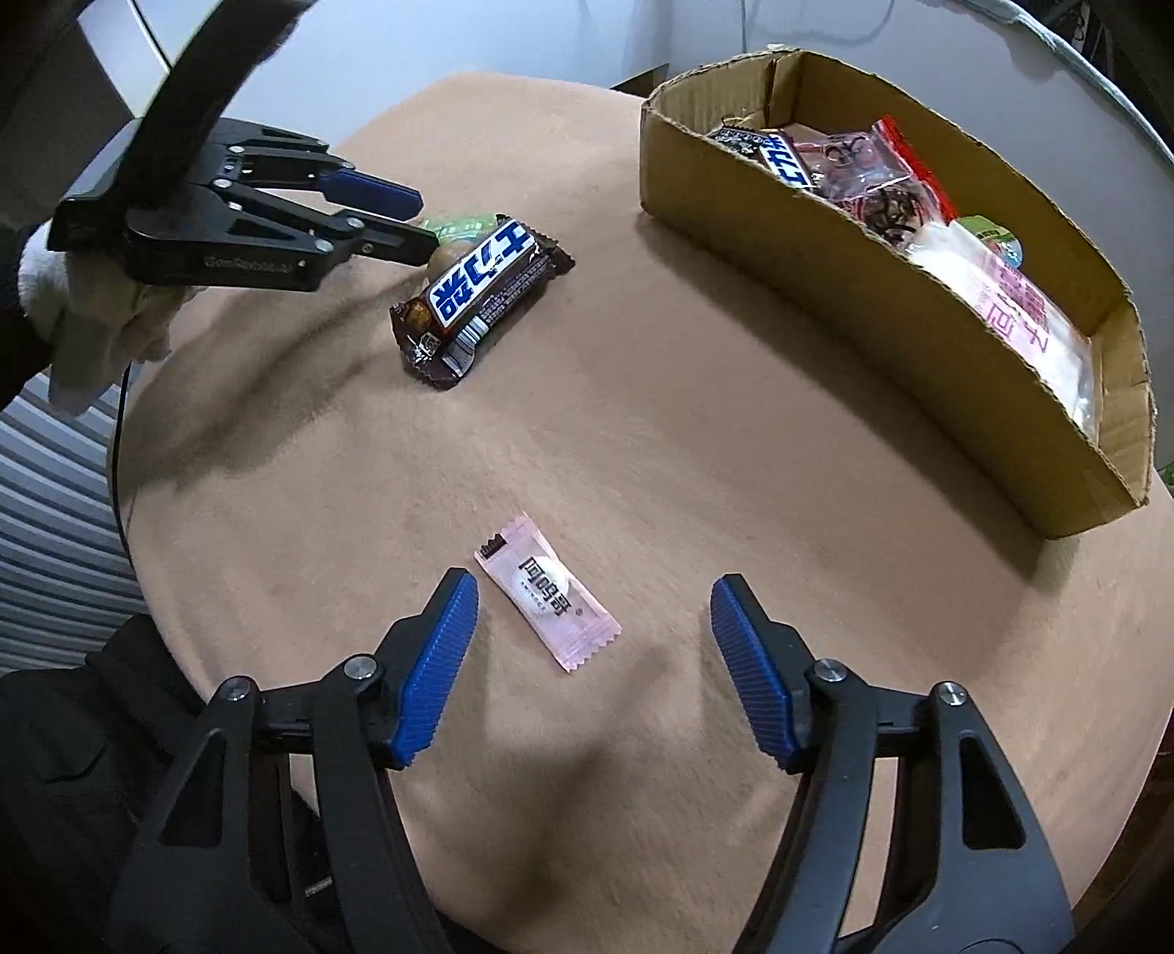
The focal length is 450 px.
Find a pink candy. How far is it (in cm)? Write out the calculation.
Pixel: (547, 598)
Opposite edges: (499, 531), (596, 654)
Span in pixels = √((596 − 499)² + (654 − 531)²) = 157 px
Actual span ≈ 5.0 cm
Distance = focal length × actual span / span in pixels = 450 × 5.0 / 157 = 14.3 cm
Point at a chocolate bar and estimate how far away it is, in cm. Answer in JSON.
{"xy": [480, 290], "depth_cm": 16.2}
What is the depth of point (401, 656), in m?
0.08
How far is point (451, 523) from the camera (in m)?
0.15
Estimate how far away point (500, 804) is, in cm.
11.7
